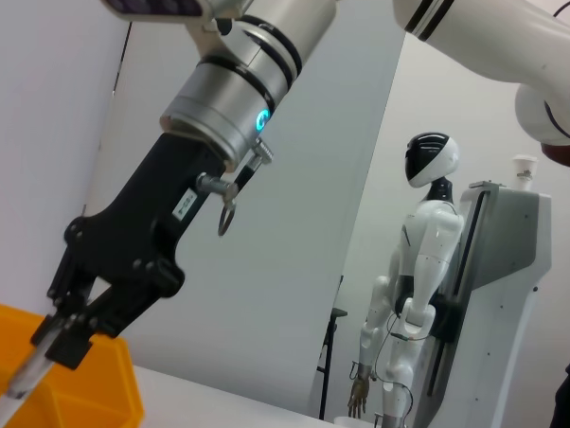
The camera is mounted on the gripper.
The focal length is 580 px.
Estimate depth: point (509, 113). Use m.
2.59 m.
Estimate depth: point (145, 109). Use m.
0.85 m.
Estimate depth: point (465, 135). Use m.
2.60 m.
